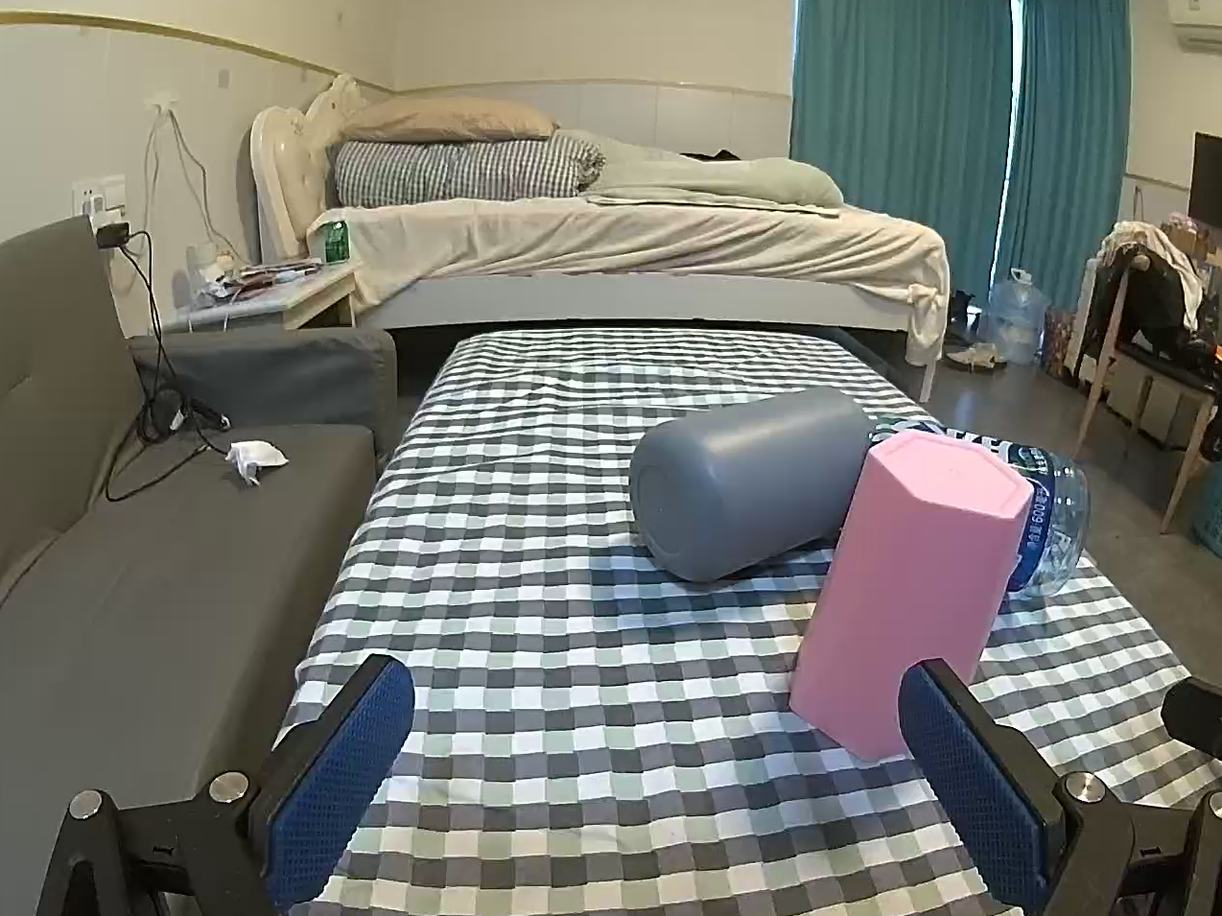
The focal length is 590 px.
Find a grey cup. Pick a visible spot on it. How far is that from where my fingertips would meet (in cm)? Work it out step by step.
Where the fingertips would meet: at (653, 647), depth ≈ 13.1 cm
Grey cup: at (750, 495), depth ≈ 22.6 cm
Ahead = object depth − fingertip depth = 22.6 − 13.1 = 9.5 cm
Right of the fingertips ≈ 3.7 cm
Down from the fingertips ≈ -3.4 cm
Straight-line distance = √(ahead² + right² + down²) = √(9.5² + 3.7² + (-3.4)²) = 10.7 cm
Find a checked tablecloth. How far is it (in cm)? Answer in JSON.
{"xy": [582, 701], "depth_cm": 19.5}
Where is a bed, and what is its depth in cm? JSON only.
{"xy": [640, 241], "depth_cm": 153.7}
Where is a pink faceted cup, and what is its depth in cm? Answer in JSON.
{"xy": [904, 596], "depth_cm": 15.3}
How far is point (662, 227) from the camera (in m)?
1.527
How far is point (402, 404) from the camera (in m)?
1.639
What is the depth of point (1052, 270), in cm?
276.0
